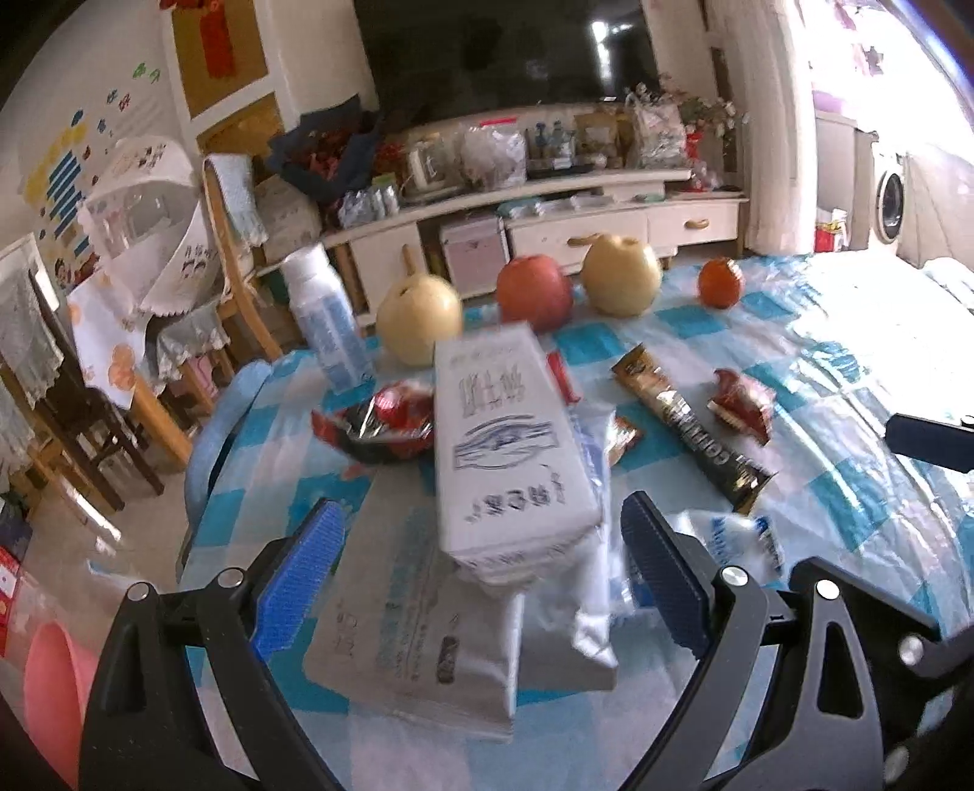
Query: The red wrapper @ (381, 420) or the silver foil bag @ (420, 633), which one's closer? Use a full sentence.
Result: When the silver foil bag @ (420, 633) and the red wrapper @ (381, 420) are compared by distance to the camera, the closer is the silver foil bag.
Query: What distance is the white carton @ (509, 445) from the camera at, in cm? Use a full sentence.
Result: The depth of the white carton @ (509, 445) is 13.7 cm.
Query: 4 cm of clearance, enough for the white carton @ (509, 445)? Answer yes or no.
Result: No
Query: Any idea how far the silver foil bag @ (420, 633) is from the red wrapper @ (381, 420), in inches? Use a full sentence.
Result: distance from the silver foil bag @ (420, 633) to the red wrapper @ (381, 420) is roughly 3.9 in
